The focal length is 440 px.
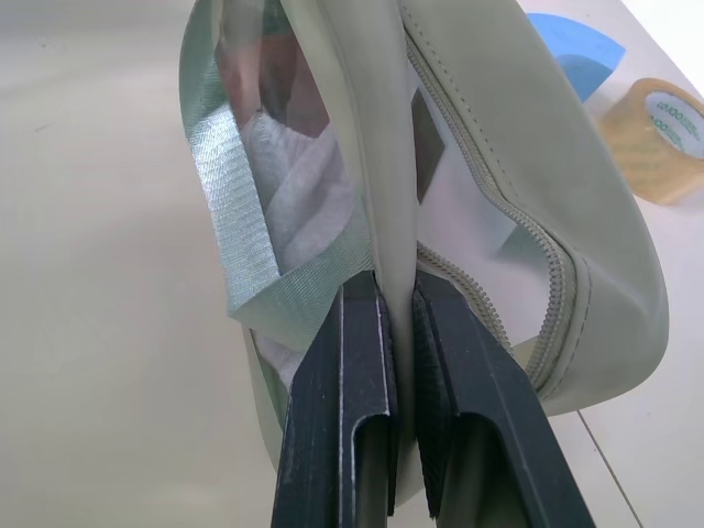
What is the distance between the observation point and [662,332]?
0.100 m

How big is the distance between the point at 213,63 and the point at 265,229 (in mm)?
70

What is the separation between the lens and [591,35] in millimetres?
377

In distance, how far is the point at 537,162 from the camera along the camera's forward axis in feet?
0.358

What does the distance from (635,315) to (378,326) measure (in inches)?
2.49

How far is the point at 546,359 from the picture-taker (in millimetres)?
83

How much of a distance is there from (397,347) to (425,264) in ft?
0.067

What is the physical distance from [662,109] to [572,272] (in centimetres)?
41.6

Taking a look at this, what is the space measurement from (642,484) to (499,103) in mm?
257

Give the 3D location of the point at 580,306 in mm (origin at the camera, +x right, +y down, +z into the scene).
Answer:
(46, 8, 85)

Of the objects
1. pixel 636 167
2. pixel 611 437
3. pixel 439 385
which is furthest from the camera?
pixel 636 167

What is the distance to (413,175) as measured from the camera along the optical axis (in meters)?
0.085

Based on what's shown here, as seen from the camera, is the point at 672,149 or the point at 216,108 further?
the point at 672,149

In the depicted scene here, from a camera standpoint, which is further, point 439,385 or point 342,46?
point 342,46

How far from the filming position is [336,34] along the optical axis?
8.6 centimetres

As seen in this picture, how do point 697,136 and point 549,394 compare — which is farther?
point 697,136

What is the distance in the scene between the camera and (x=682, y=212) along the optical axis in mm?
391

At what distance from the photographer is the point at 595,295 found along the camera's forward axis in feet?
0.287

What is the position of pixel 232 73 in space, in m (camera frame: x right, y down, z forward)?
(-0.043, -0.072, 0.163)

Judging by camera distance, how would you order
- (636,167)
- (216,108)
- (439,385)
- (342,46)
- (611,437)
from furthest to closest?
1. (636,167)
2. (611,437)
3. (216,108)
4. (342,46)
5. (439,385)

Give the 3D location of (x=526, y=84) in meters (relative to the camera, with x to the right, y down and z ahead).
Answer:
(0.048, -0.048, 0.115)

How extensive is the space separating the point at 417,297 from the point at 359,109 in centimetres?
3.8

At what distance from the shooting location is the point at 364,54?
8.4cm
